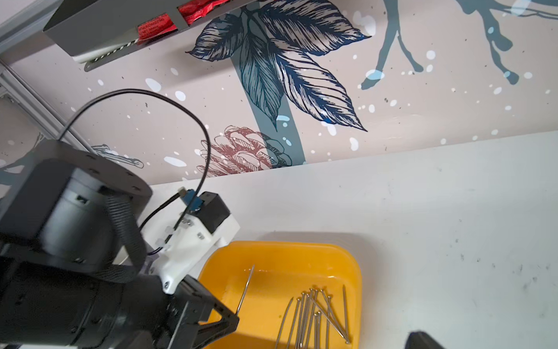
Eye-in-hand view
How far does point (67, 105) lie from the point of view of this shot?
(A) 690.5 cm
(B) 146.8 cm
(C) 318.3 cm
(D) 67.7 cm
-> (D) 67.7 cm
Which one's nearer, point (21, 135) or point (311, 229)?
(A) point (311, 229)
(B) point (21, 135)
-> (A) point (311, 229)
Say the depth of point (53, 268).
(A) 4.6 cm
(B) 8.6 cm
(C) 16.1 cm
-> (C) 16.1 cm
